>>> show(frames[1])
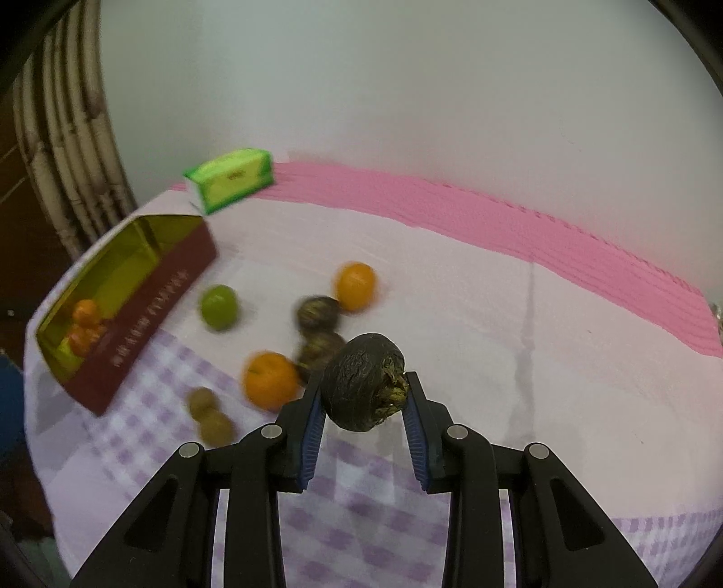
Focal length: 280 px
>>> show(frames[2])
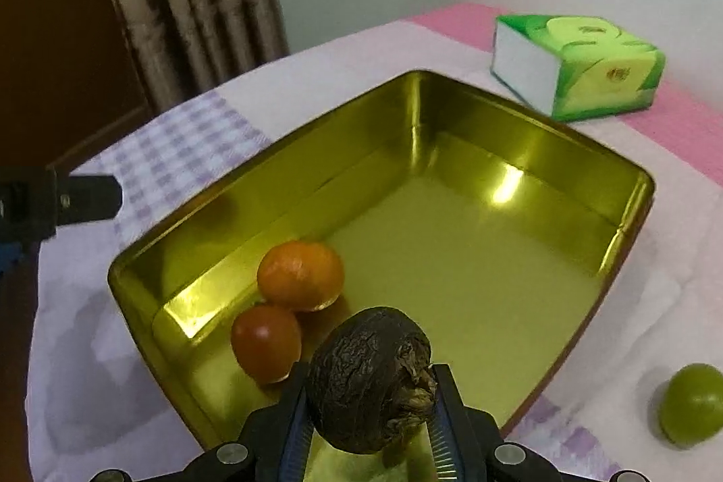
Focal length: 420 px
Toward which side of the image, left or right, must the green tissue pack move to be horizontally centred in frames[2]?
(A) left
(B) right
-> (A) left
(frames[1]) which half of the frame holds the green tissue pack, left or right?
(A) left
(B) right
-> (A) left
